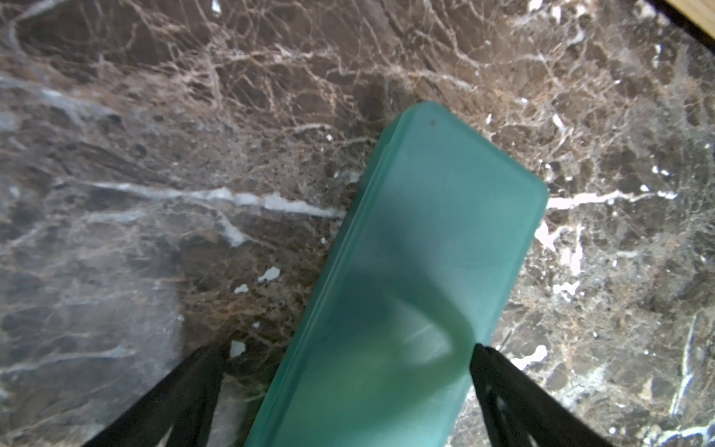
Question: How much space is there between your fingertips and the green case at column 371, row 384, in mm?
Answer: approx. 11mm

